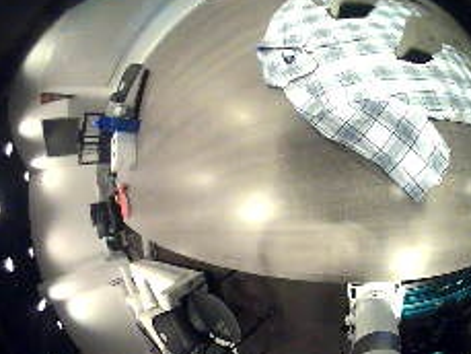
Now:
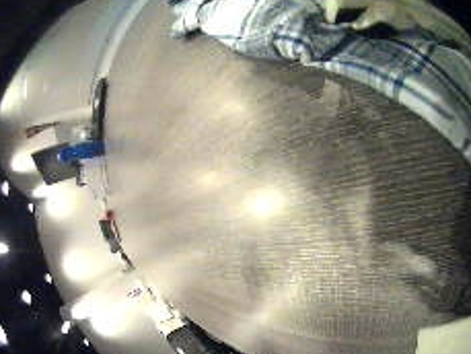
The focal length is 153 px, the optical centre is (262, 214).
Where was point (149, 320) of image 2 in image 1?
[128, 309]
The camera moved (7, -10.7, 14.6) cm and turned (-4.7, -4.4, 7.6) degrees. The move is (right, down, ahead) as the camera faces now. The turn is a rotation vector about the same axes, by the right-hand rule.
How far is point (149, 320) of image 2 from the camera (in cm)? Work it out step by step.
In image 1: (128, 309)
Lens distortion: too large to triangulate
Estimated depth ≈ 281.8 cm
